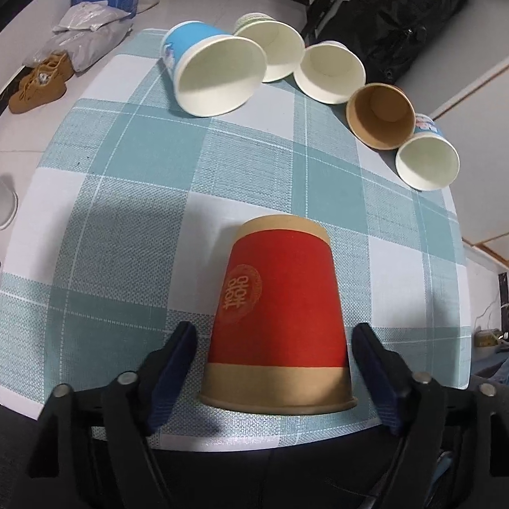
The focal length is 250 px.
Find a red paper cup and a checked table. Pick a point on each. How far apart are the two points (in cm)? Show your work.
Red paper cup: pixel (278, 325), depth ~ 8.7 cm
Checked table: pixel (118, 239), depth ~ 12.6 cm
Gap in the image plane ~ 9.8 cm
Depth gap = 12.6 - 8.7 = 3.9 cm
Straight-line distance = sqrt(gap in the image plane**2 + depth gap**2) = sqrt(9.8**2 + 3.9**2) = 10.5 cm
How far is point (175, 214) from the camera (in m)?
0.143
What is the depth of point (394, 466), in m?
0.041
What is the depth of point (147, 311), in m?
0.124
